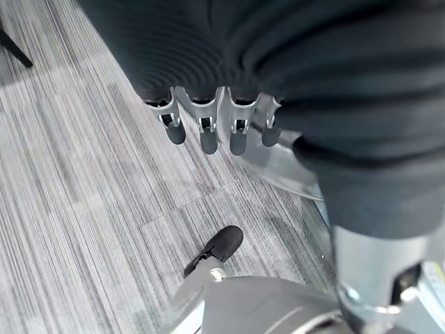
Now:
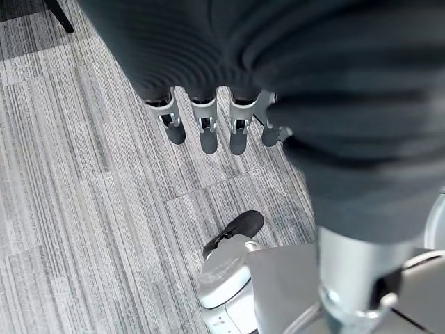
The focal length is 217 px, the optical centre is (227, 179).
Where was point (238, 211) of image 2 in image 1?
[216, 228]
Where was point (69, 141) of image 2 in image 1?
[35, 175]
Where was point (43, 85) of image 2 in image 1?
[5, 122]
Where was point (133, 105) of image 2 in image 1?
[99, 133]
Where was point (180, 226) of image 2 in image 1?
[157, 250]
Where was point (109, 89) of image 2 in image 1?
[73, 120]
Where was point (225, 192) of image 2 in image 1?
[201, 210]
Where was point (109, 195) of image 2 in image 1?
[80, 227]
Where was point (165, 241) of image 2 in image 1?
[142, 267]
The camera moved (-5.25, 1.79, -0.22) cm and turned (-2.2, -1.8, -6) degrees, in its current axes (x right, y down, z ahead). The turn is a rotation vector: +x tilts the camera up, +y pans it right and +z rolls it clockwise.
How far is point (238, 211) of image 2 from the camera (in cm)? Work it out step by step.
Same point in image 1: (216, 228)
Lens distortion: small
With the camera's turn undone = (216, 228) rotated by (2.2, 1.8, 6) degrees = (218, 218)
Shift in x = 218 − 238 = -20 px
Pixels from centre = 218 − 227 = -9 px
Depth = (focal length × move right − pixels from centre × move ahead) / shift = (217 × (-5.25) − (-9) × (-0.22)) / (-20) = (-1139.25 − 1.98) / (-20) = -1141.23 / (-20) = 57.1 cm
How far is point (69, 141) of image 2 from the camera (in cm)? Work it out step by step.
Same point in image 1: (35, 175)
Lens distortion: small
With the camera's turn undone = (35, 175) rotated by (2.2, 1.8, 6) degrees = (48, 148)
Shift in x = 48 − 69 = -21 px
Pixels from centre = 48 − 227 = -179 px
Depth = (focal length × move right − pixels from centre × move ahead) / shift = (217 × (-5.25) − (-179) × (-0.22)) / (-21) = (-1139.25 − 39.38) / (-21) = -1178.63 / (-21) = 56.1 cm
